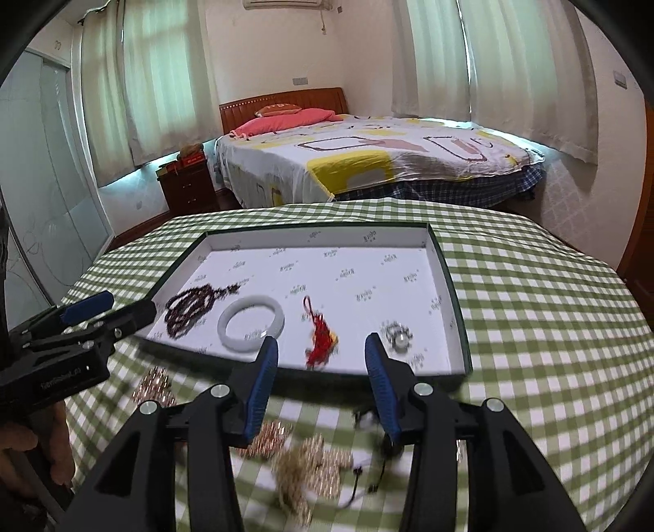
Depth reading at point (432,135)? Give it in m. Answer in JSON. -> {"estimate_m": 0.876}
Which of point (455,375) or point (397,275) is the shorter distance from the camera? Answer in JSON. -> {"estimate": "point (455,375)"}
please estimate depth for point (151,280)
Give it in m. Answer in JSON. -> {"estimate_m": 0.347}
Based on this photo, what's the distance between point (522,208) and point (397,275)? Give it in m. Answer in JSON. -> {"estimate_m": 1.573}
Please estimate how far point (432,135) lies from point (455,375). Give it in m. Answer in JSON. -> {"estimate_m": 1.090}
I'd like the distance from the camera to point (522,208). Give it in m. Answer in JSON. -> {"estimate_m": 1.166}
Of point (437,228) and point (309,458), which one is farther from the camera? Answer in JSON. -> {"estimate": "point (437,228)"}
